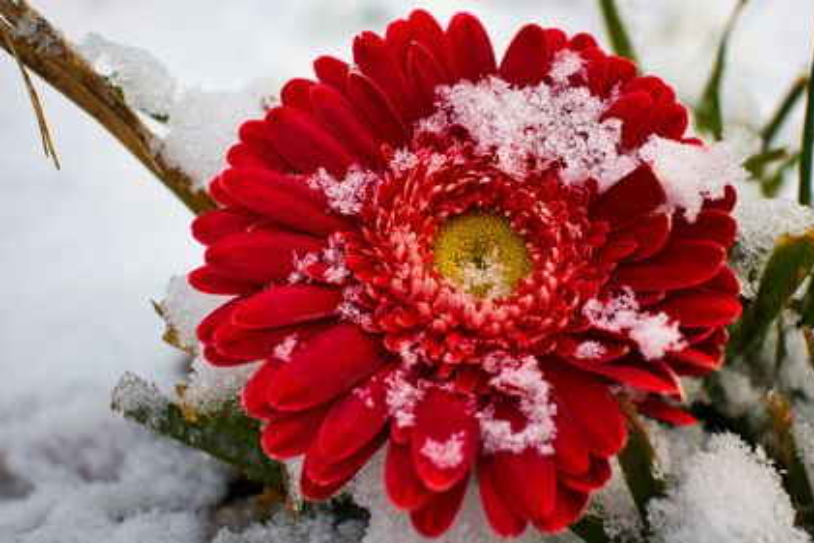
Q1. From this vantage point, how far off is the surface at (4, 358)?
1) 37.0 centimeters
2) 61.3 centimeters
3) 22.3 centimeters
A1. 3

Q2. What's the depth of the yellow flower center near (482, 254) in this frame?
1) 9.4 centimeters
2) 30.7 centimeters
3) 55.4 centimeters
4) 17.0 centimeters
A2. 4

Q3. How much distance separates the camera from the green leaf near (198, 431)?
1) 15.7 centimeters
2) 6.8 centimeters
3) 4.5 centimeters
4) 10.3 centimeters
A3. 1

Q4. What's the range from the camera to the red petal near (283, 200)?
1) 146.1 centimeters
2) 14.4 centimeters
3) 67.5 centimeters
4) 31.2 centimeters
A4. 2

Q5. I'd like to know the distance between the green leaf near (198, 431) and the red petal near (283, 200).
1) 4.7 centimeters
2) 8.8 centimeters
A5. 1

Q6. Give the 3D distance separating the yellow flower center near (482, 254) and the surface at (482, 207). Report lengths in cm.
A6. 1.0 centimeters.

